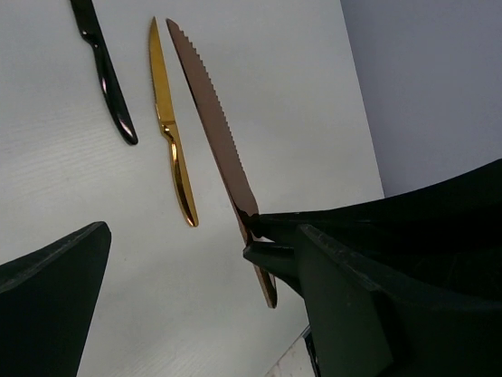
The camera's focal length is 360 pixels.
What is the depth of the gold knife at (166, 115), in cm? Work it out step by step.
True span ≈ 19.7 cm
Edges: (149, 32), (189, 224)
Span in the image = √((189 - 149)² + (224 - 32)²) = 196 px
Distance = focal length · true span / span in the image = 360 · 19.7 / 196 = 36.2 cm
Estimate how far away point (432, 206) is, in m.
0.153
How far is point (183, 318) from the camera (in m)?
0.362
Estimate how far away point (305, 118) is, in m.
0.524
